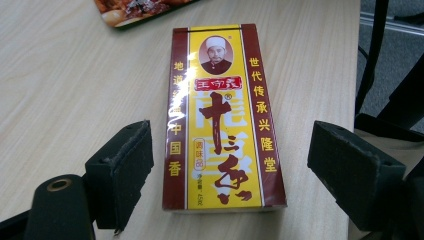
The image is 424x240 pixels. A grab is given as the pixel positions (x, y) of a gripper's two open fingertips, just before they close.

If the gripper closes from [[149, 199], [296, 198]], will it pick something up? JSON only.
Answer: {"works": false, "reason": "off_balance"}

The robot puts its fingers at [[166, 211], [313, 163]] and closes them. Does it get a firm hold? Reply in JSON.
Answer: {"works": false, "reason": "off_balance"}

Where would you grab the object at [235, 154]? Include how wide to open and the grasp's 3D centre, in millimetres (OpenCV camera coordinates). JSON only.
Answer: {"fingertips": [[156, 116], [279, 111]], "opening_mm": 80, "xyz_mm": [4, -4, 141]}

